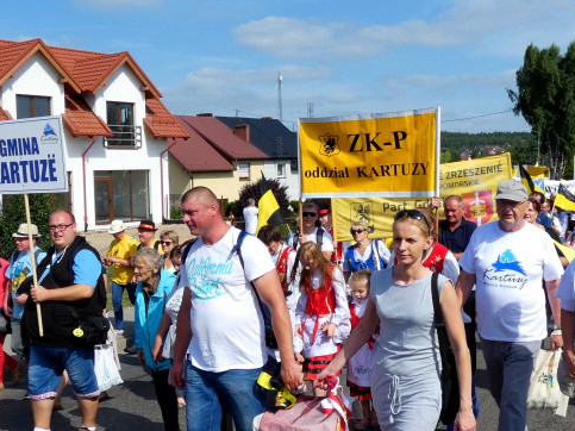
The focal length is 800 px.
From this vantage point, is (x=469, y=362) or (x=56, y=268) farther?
(x=56, y=268)

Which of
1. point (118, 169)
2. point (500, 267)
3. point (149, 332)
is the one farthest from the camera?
point (118, 169)

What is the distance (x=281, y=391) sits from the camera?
440 centimetres

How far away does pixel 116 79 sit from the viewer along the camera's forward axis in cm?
3192

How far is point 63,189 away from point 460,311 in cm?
433

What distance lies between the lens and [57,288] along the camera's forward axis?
18.6 feet

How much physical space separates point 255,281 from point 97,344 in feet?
6.66

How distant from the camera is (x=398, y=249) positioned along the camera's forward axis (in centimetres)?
398

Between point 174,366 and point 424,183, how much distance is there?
355cm

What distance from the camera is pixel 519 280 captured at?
4958 millimetres

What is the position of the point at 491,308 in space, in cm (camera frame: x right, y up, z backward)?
(128, -59, -499)

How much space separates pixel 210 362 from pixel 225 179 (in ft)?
144

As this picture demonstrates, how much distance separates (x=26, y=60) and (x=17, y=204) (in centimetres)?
973

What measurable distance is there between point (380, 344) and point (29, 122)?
416 centimetres

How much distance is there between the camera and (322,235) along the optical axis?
9.17m

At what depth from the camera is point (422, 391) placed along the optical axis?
3.93 m

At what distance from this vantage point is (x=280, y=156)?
55340mm

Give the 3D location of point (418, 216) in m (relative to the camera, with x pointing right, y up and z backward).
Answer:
(0.68, 0.00, -4.11)

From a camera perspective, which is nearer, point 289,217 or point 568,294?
point 568,294

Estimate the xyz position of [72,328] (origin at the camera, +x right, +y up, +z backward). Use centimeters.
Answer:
(-153, -80, -568)

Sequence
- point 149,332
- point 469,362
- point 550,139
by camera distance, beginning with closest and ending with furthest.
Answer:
point 469,362 → point 149,332 → point 550,139

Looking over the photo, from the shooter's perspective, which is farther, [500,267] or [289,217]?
[289,217]

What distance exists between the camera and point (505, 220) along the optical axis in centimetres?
513
